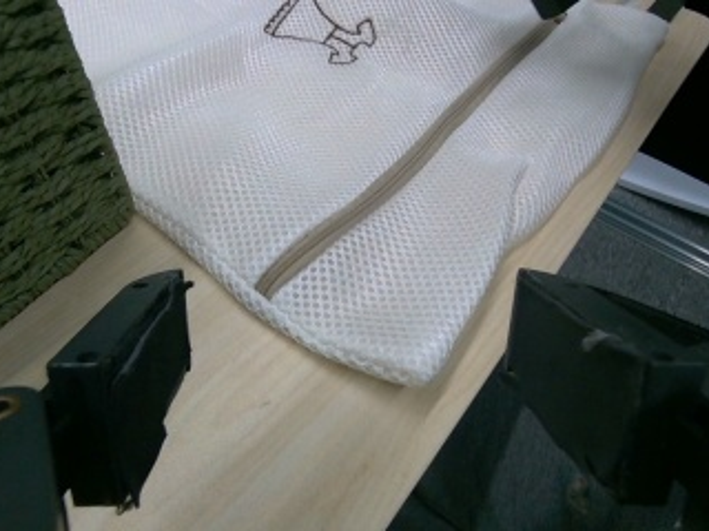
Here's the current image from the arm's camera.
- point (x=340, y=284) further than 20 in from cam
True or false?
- false
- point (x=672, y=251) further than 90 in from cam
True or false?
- false
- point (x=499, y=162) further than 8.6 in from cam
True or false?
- true
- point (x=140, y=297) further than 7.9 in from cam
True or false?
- false
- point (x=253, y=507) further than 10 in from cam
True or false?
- false
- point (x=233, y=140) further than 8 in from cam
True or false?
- true
